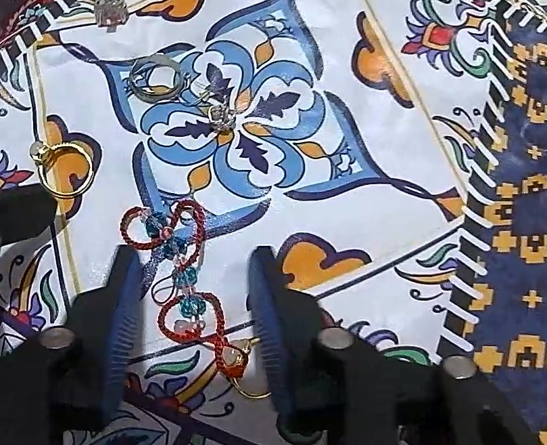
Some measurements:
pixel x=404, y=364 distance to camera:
3.2 inches
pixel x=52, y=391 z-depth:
2.5 inches
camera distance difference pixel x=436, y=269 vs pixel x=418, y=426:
2.5 inches
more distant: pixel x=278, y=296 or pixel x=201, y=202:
pixel x=201, y=202
